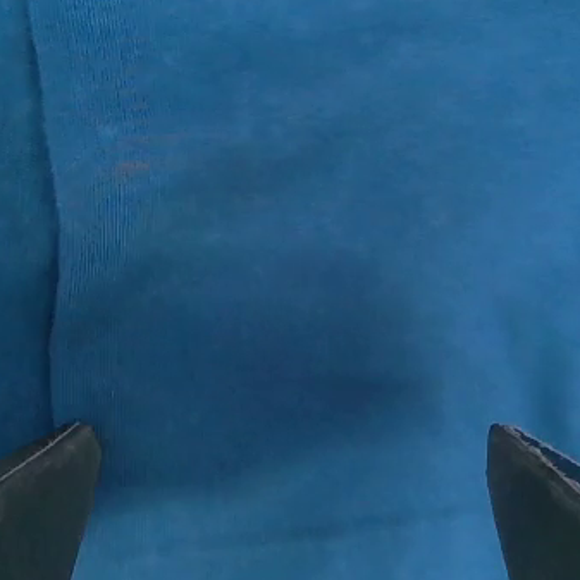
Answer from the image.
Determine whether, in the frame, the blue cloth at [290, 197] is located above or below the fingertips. above
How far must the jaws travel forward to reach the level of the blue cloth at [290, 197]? 0.037 m
